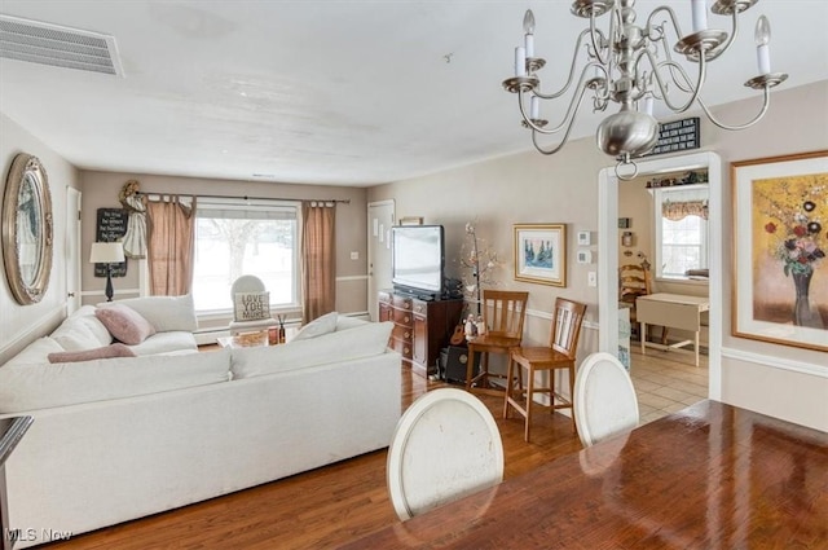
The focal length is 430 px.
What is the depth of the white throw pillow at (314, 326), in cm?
316.6
